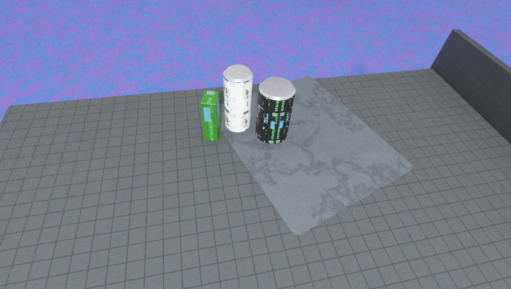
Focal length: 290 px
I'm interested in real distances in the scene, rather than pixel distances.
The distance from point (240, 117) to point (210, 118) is 0.062 metres.
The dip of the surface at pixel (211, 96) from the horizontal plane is 0°.
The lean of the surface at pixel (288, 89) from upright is 90°.
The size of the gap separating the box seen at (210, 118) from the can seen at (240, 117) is 0.010 metres.
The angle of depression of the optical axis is 48°.
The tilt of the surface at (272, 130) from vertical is 0°.
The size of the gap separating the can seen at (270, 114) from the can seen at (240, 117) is 0.015 metres.
